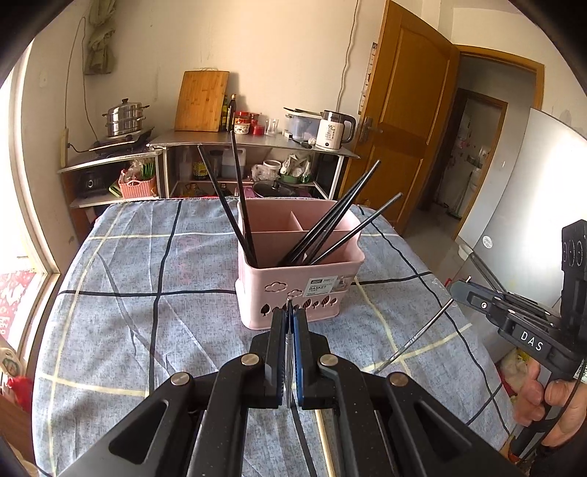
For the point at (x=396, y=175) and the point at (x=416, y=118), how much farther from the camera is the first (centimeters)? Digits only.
30.1
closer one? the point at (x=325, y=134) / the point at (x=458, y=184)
point at (x=325, y=134)
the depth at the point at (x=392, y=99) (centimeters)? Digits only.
108.6
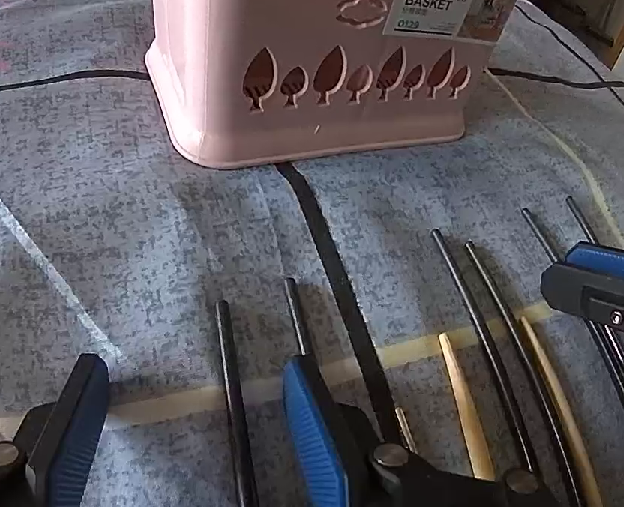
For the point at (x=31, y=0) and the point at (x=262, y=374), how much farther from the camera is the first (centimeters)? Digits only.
9.1
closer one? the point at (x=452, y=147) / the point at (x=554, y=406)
point at (x=554, y=406)
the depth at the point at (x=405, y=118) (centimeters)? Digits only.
19.4
